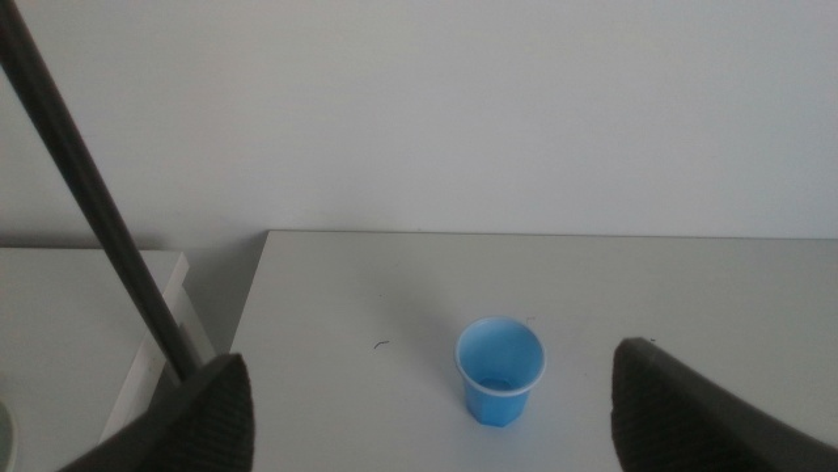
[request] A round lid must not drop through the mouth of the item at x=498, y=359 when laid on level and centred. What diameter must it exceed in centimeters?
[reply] Roughly 6 centimetres
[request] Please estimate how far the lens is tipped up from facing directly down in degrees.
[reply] Roughly 45°
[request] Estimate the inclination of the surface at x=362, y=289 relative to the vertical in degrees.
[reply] Roughly 90°
